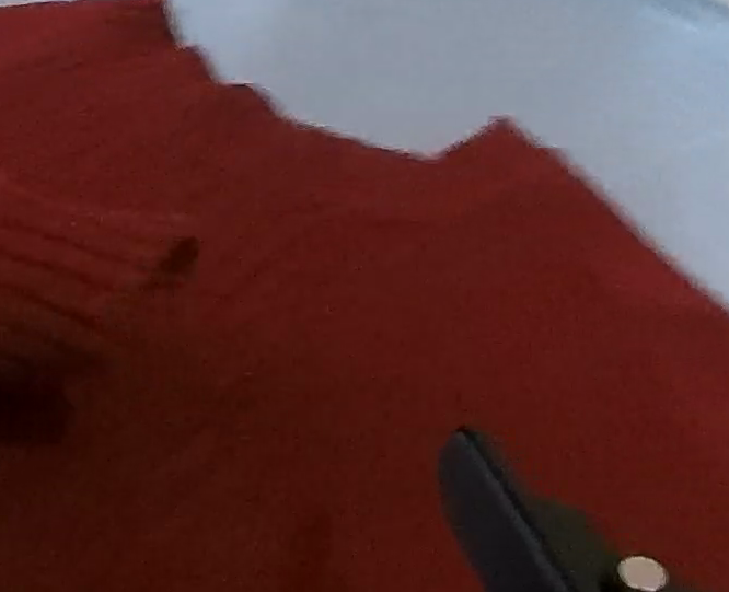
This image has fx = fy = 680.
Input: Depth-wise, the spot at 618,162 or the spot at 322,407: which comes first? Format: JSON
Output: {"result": "spot at 322,407"}
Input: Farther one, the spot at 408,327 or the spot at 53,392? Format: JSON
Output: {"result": "spot at 408,327"}
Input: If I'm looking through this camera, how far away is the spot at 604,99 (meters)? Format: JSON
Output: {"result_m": 0.339}
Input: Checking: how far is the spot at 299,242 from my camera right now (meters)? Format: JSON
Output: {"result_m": 0.192}
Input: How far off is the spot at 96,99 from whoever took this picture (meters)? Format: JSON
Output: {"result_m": 0.199}
